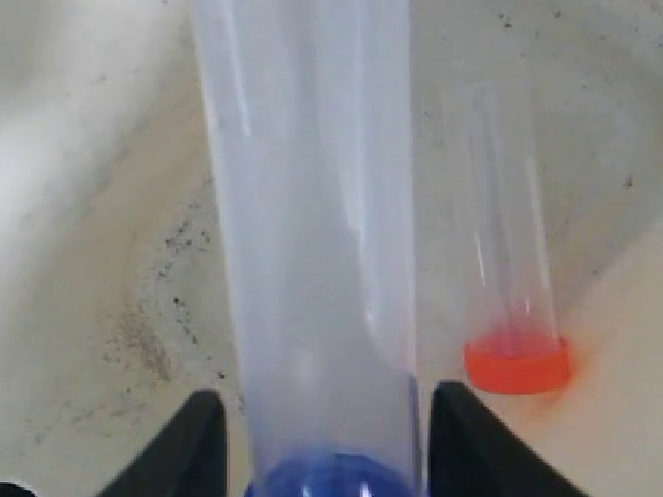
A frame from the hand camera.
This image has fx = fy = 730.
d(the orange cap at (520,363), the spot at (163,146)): 5.9 inches.
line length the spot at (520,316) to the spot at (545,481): 7.2 inches.
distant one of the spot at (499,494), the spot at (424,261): The spot at (424,261).
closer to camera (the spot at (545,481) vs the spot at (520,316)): The spot at (545,481).
